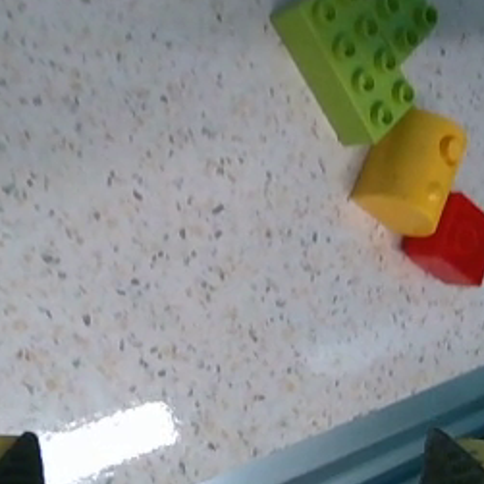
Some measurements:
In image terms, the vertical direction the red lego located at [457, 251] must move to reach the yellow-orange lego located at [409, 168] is up.
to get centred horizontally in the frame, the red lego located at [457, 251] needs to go left.
